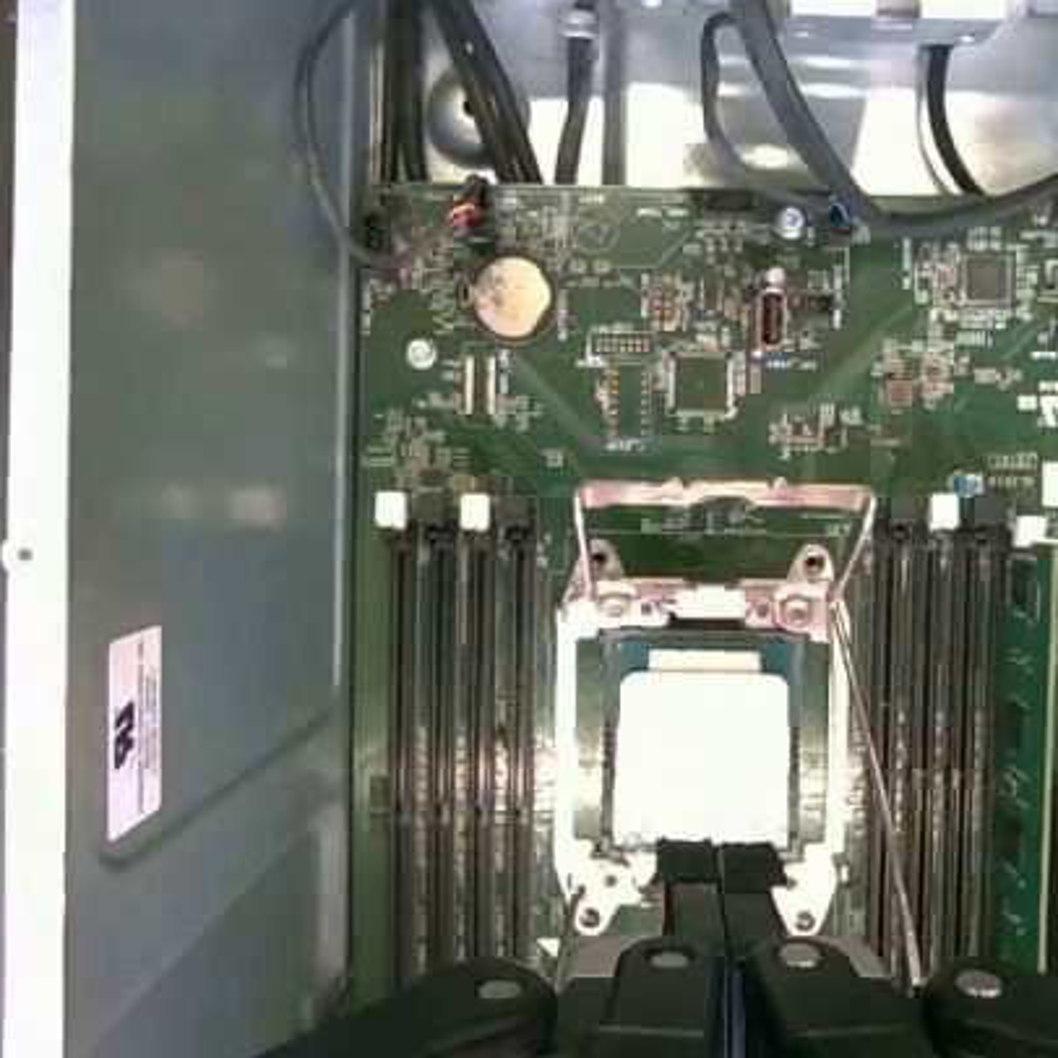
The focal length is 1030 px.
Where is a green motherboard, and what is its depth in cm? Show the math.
Pixel: (1012, 478)
Opposite edges: (901, 970), (945, 241)
Span in the image = √((945 - 901)² + (970 - 241)²) = 730 px
True span ≈ 19.2 cm
Depth = focal length × true span / span in the image = 1030 × 19.2 / 730 = 27.1 cm
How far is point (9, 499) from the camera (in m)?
0.119
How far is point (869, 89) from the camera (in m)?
0.281
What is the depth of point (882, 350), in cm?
27.1
